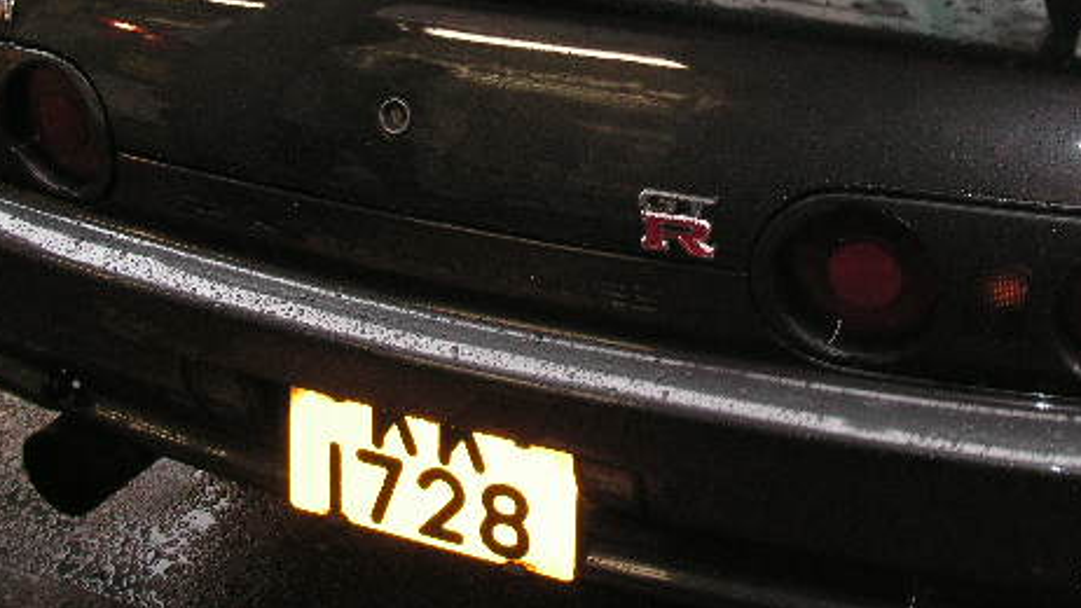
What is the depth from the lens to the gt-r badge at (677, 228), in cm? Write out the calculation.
Edges: (640, 224), (713, 224)
Physical span parallel to the image plane ≈ 6.3 cm
Span in the image = 713 - 640 = 73 px
Focal length ≈ 1640 px
Depth = focal length * physical span / span in the image = 1640 * 6.3 / 73 = 141.5 cm
